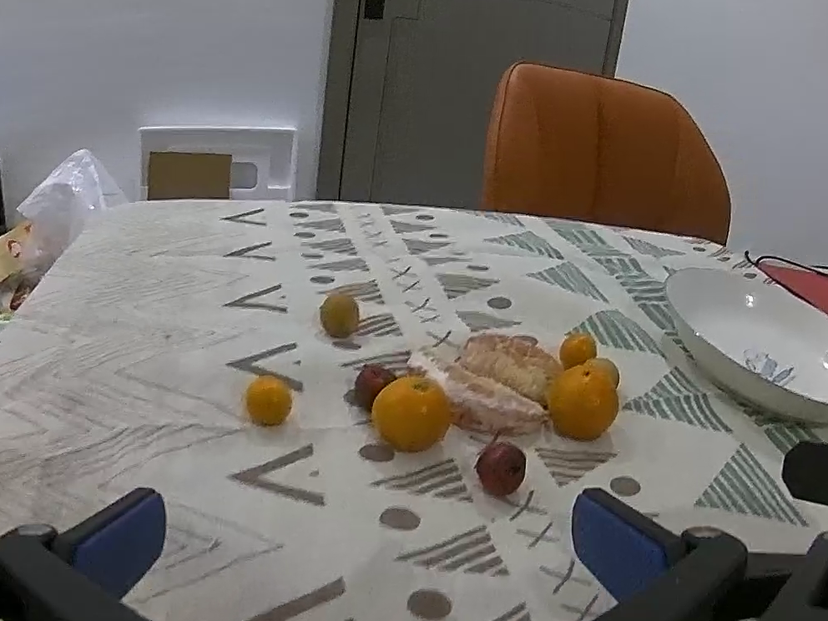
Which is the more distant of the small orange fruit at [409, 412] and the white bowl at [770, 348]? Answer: The white bowl is further away.
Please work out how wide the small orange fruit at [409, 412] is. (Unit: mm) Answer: Just about 38 mm.
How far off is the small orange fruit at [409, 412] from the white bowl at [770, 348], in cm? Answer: Approximately 35.5 cm.
